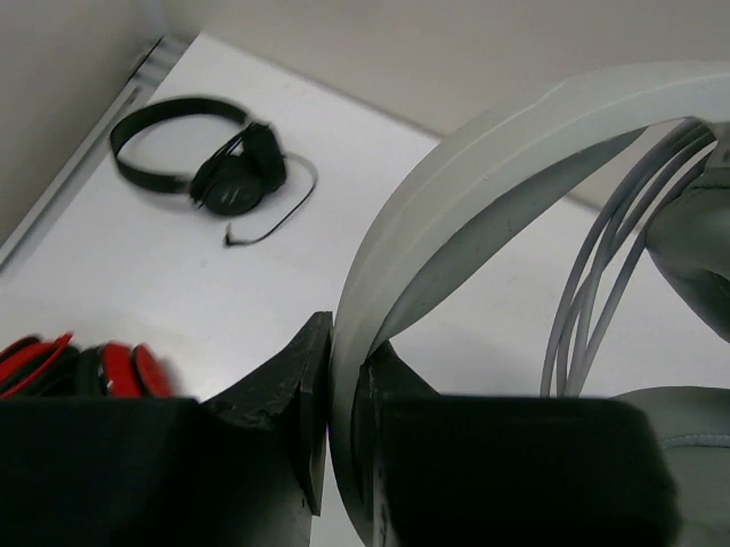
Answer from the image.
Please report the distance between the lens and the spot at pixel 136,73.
approximately 56.6 centimetres
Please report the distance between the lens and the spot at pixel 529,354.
approximately 51.7 centimetres
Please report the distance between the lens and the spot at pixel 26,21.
approximately 41.5 centimetres
